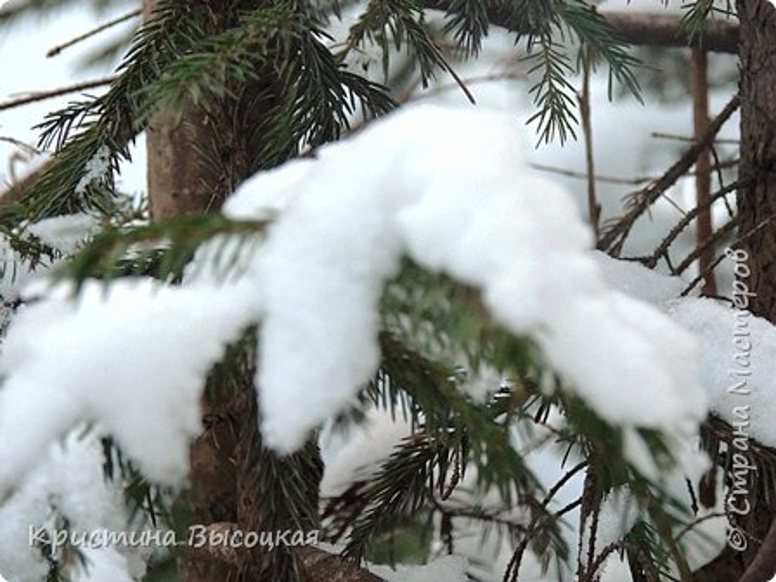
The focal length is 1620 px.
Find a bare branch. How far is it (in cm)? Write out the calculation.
Location: (666, 181)
Edge pixels: (603, 250), (740, 99)
Apparent span = √((740 - 603)² + (250 - 99)²) = 204 px
Real span ≈ 15.5 cm
Depth = focal length · real span / apparent span = 1620 · 15.5 / 204 = 123.1 cm
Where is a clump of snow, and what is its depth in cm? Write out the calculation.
Location: (461, 241)
Edge pixels: (226, 210), (690, 338)
Apparent span = √((690 - 226)² + (338 - 210)²) = 481 px
Real span ≈ 21.9 cm
Depth = focal length · real span / apparent span = 1620 · 21.9 / 481 = 73.8 cm
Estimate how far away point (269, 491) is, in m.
0.914
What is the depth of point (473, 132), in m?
0.749
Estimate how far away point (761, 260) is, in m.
1.185
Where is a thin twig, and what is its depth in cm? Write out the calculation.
Location: (702, 168)
Edge pixels: (698, 49), (707, 295)
Apparent span = √((707 - 698)² + (295 - 49)²) = 246 px
Real span ≈ 23.5 cm
Depth = focal length · real span / apparent span = 1620 · 23.5 / 246 = 154.8 cm
